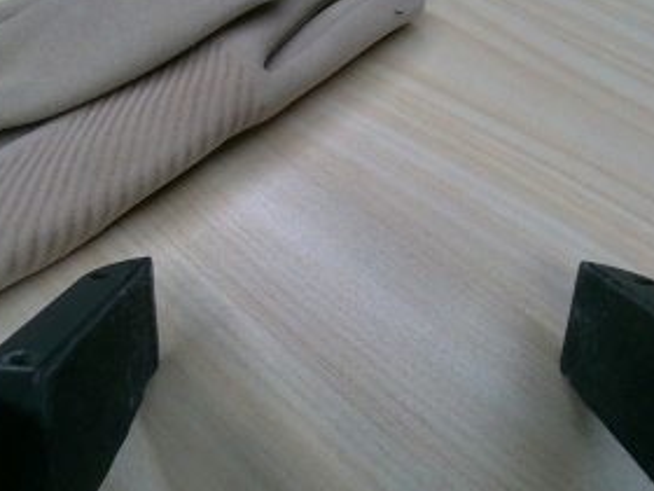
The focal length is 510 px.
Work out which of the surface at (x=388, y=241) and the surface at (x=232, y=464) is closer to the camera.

I'd say the surface at (x=232, y=464).

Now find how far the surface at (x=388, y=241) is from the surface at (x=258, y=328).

Best guess: 36 mm.

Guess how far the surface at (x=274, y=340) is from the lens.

It's about 106 mm away.

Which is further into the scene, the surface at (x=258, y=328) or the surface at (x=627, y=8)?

The surface at (x=627, y=8) sits farther back.

